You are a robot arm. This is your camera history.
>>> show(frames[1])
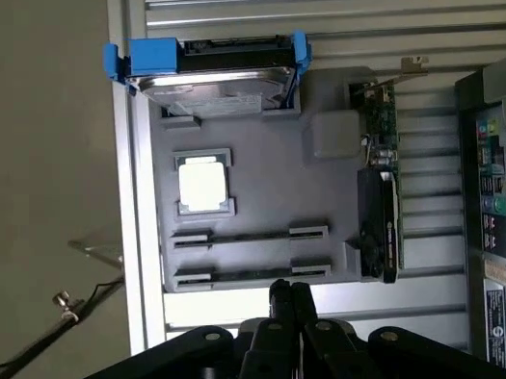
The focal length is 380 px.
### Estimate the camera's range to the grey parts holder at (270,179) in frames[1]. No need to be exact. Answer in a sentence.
Looking through the camera, the grey parts holder at (270,179) in frames[1] is about 36 cm away.

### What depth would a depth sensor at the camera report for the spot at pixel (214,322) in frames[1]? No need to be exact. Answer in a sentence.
The scene depth at the spot at pixel (214,322) in frames[1] is 38 cm.

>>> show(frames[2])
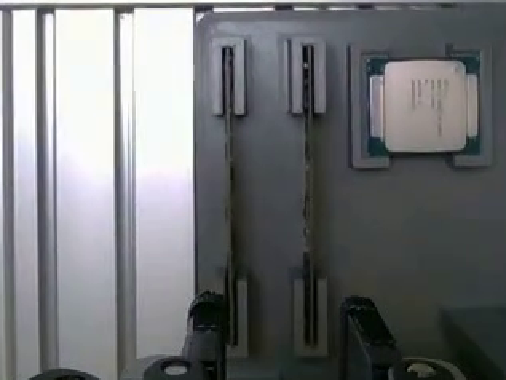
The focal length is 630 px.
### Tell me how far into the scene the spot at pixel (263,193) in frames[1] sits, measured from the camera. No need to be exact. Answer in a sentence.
Looking through the camera, the spot at pixel (263,193) in frames[1] is about 36 cm away.

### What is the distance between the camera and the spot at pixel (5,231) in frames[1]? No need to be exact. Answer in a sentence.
The estimated depth of the spot at pixel (5,231) in frames[1] from the camera is 124 cm.

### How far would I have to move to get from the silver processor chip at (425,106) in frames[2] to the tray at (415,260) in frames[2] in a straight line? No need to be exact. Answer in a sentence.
From the silver processor chip at (425,106) in frames[2] to the tray at (415,260) in frames[2] it is 7 cm.

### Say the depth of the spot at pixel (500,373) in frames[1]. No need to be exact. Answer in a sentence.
The spot at pixel (500,373) in frames[1] lies at roughly 8 cm from the camera.

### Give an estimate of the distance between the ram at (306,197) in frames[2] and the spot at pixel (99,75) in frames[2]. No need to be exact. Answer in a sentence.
The actual distance between the ram at (306,197) in frames[2] and the spot at pixel (99,75) in frames[2] is close to 12 cm.

